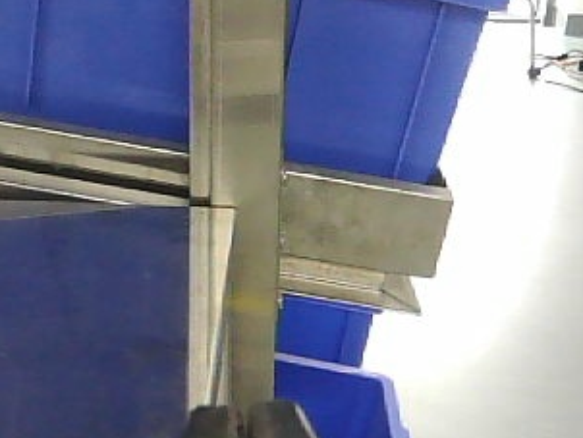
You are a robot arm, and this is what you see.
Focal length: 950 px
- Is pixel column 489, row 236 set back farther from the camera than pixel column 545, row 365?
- Yes
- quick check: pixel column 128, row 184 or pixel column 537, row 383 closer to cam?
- The nearer one is pixel column 128, row 184.
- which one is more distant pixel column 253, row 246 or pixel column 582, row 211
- It's pixel column 582, row 211.
